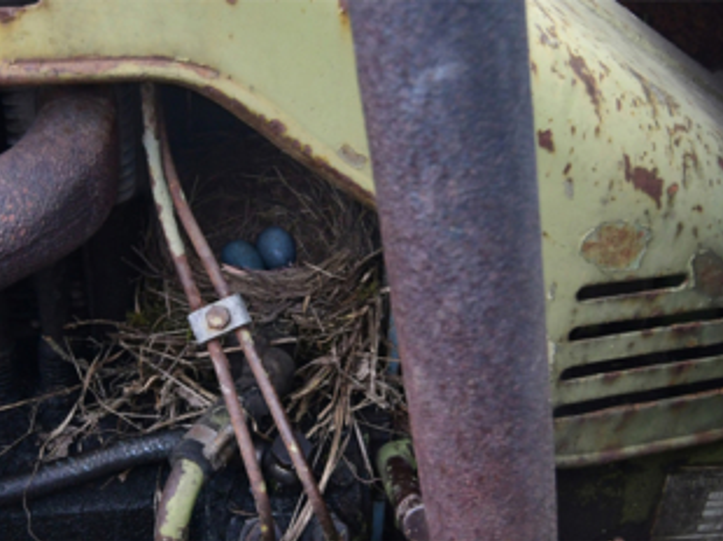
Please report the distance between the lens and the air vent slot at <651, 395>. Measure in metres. 0.661
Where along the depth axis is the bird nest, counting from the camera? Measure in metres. 0.779
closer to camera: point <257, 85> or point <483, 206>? point <483, 206>
